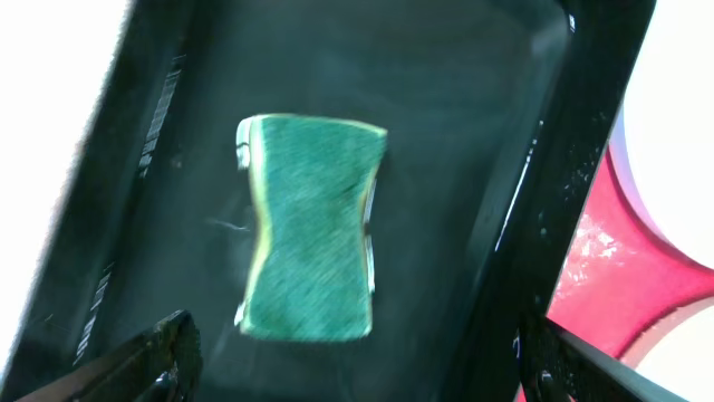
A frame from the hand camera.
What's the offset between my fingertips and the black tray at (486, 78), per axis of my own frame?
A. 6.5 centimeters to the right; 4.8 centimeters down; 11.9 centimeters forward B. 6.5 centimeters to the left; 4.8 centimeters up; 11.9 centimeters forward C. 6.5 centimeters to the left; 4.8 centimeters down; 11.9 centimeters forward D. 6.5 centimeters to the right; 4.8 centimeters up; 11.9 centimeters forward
D. 6.5 centimeters to the right; 4.8 centimeters up; 11.9 centimeters forward
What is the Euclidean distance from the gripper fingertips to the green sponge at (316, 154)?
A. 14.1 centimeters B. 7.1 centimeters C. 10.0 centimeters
B. 7.1 centimeters
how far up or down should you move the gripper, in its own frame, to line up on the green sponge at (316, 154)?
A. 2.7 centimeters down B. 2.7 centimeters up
B. 2.7 centimeters up
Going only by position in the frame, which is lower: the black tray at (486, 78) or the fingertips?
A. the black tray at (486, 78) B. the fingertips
B. the fingertips
